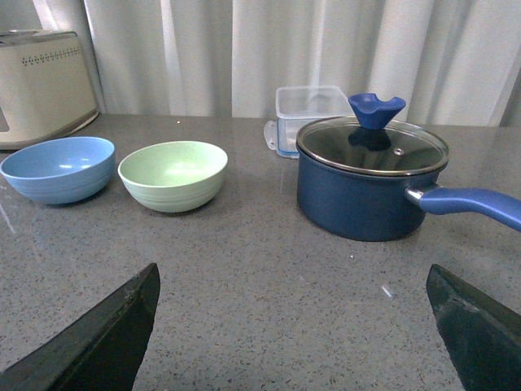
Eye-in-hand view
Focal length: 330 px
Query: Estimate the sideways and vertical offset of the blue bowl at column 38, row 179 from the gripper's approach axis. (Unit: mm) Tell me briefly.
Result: Go 266 millimetres left and 96 millimetres down.
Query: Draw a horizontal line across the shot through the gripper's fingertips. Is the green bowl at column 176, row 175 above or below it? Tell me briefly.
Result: The green bowl at column 176, row 175 appears above the gripper's fingertips in the shot.
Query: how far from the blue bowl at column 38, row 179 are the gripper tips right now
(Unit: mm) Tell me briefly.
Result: roughly 381 millimetres
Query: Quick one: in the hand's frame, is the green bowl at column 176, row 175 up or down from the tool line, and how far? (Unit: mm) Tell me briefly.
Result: It's 137 millimetres down in the gripper's frame.
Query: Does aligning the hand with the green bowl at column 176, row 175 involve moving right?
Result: No
